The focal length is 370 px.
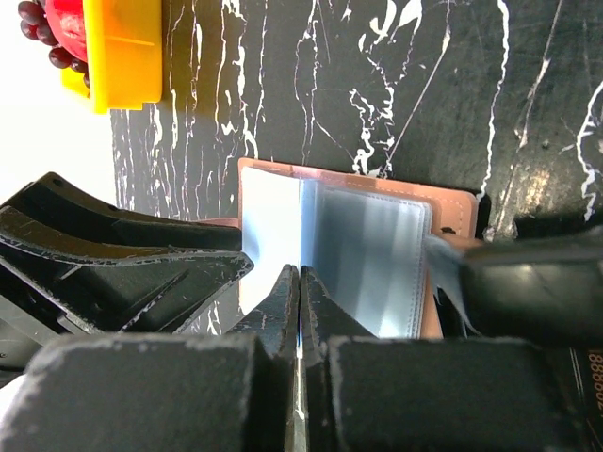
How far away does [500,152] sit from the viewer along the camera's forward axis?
0.111 meters

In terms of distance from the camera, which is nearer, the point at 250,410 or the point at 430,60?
the point at 250,410

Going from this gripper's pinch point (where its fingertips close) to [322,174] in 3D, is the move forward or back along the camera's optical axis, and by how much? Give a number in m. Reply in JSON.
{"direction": "forward", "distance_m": 0.024}

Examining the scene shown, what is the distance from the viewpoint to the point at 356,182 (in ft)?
0.502

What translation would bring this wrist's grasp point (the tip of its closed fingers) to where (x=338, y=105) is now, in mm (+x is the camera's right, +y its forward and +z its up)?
(17, 15, 75)

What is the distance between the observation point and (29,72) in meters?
0.504

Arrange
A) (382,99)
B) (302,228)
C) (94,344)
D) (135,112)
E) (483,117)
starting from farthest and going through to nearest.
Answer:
(135,112), (302,228), (382,99), (483,117), (94,344)

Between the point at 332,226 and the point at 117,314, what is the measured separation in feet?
0.410

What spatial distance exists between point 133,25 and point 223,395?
1.186 feet

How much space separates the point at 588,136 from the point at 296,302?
0.089 m

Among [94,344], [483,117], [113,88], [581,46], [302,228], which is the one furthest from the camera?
[113,88]

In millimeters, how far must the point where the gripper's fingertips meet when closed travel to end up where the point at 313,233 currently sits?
36

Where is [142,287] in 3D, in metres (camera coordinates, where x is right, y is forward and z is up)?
(-0.086, 0.195, -0.031)

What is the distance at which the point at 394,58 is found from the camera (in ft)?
0.451

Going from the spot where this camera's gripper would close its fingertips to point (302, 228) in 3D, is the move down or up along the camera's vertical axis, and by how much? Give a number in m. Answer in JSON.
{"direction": "up", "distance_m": 0.020}

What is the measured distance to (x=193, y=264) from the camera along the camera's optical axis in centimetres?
19.8

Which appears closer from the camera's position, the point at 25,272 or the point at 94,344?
the point at 94,344

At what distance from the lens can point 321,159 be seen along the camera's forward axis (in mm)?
178

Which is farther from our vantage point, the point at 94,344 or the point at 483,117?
the point at 483,117

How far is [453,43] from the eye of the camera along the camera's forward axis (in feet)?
0.389

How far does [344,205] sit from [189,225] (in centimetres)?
10.9

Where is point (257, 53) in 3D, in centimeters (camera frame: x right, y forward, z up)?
(-2.7, 21.1, 10.2)

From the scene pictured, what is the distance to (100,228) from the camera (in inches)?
8.41

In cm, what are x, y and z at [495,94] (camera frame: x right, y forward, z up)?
(5.7, 11.0, 4.1)

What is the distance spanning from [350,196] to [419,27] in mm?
67

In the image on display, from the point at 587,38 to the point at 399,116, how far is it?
0.194 feet

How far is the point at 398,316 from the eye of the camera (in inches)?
5.69
